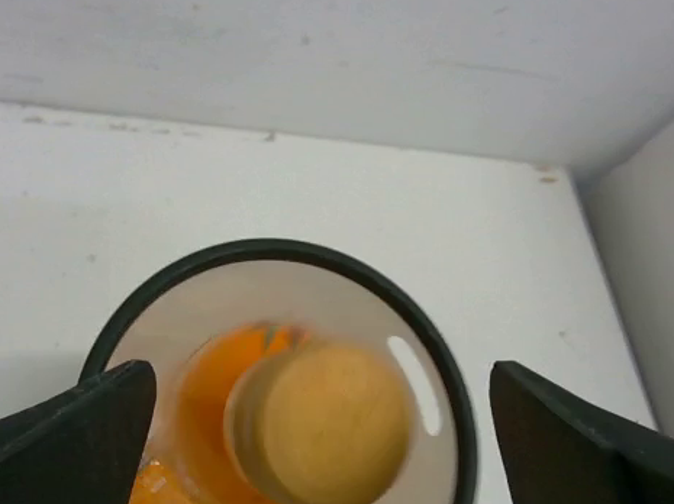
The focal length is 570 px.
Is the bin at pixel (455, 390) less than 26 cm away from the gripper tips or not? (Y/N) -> Y
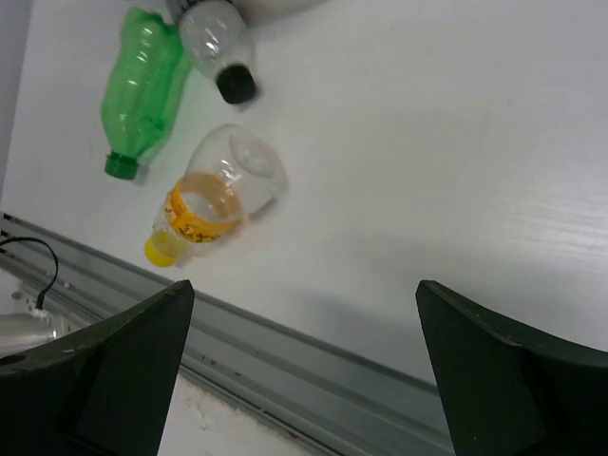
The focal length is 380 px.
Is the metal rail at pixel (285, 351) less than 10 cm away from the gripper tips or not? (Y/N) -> N
